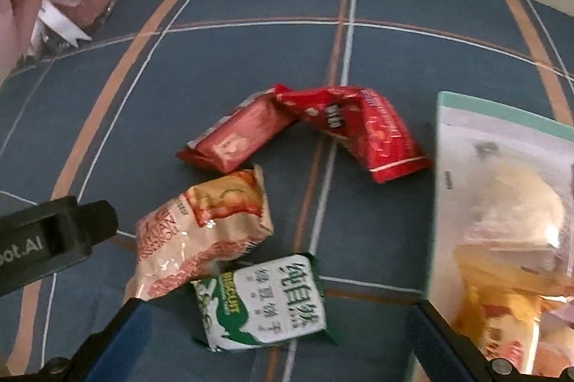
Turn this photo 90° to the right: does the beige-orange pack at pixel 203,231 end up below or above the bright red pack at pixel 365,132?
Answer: above
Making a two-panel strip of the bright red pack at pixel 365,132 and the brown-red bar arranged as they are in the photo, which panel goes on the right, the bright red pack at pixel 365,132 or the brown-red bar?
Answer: the bright red pack
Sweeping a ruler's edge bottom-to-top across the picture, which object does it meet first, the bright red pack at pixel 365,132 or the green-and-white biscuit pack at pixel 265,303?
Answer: the green-and-white biscuit pack
